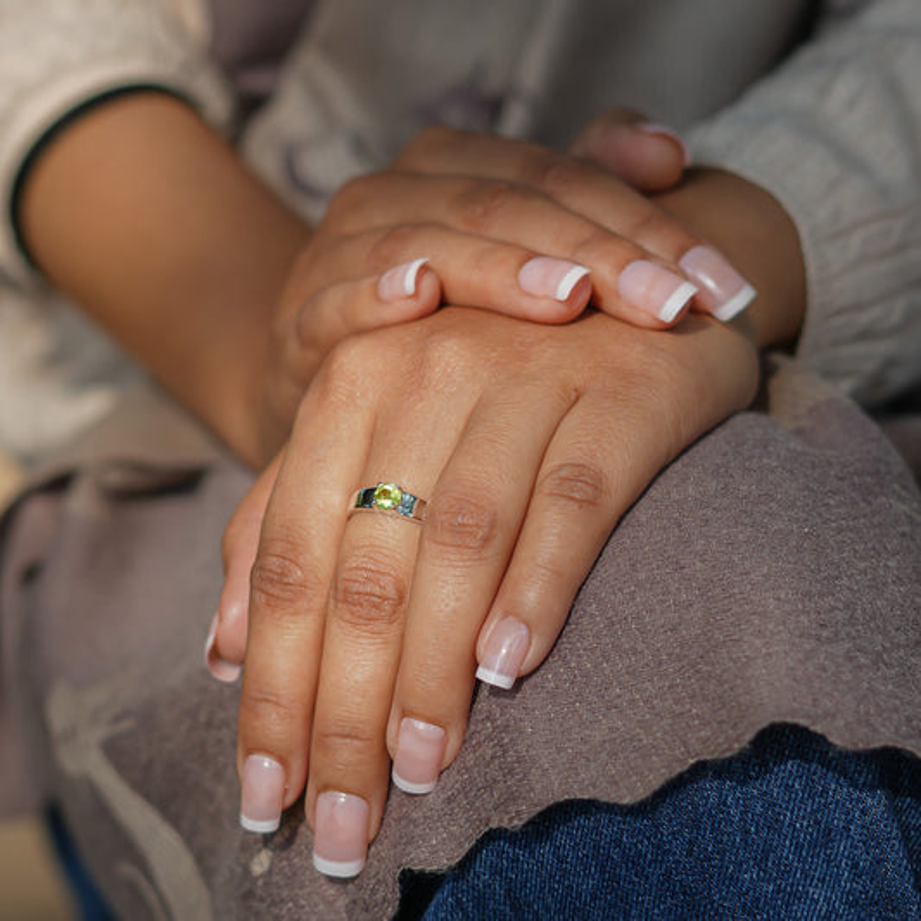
**Question:** Tell me the distance between the camera and the silver ring seen at (389, 501).
(1) 34.8 centimeters (2) 19.1 centimeters
**Answer:** 1

**Question:** Longest side of the silver ring seen at (389, 501) — how long?
**Answer:** 1.8 centimeters

